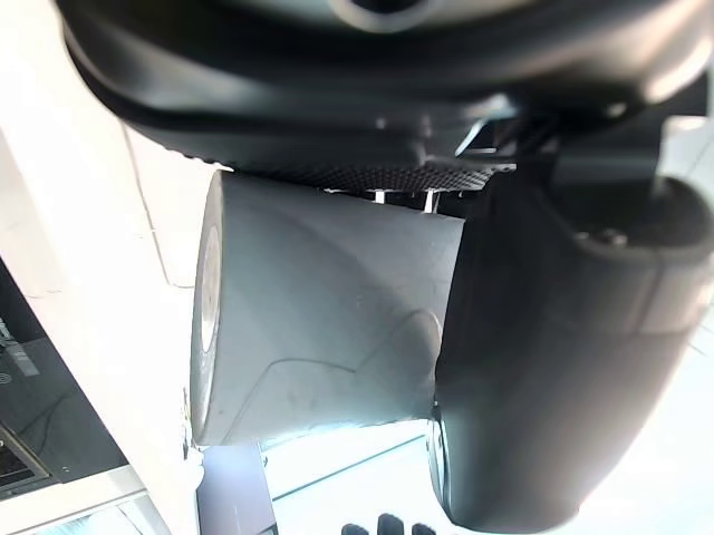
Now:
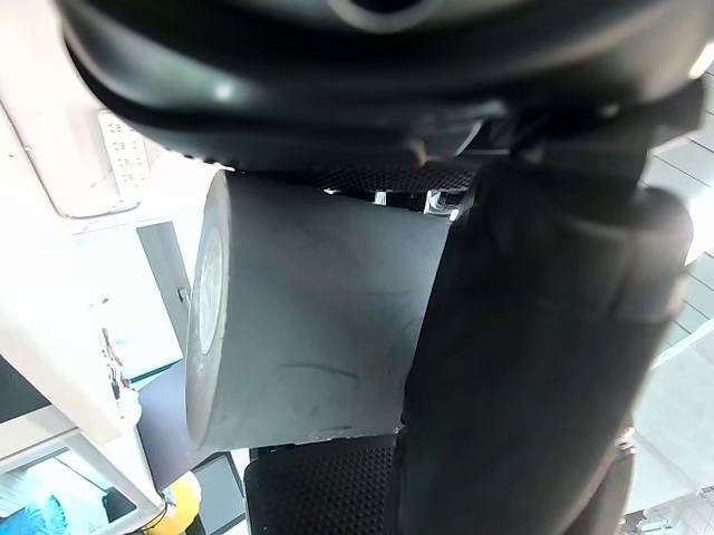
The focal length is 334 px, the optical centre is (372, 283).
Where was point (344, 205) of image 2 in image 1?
on the gripper
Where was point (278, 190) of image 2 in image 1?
on the gripper
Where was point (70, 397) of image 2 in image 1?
[148, 460]
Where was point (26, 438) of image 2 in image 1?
[100, 494]
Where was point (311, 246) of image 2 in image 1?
moved
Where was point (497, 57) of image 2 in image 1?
on the gripper
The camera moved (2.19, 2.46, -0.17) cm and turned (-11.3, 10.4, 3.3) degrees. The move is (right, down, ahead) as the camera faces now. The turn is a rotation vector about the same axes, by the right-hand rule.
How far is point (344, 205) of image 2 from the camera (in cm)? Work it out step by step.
Match in image 1: it moves with the camera, so can't triangulate
Estimated depth ≈ 7.5 cm
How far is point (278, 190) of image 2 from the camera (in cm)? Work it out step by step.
Match in image 1: it moves with the camera, so can't triangulate
Estimated depth ≈ 7.0 cm
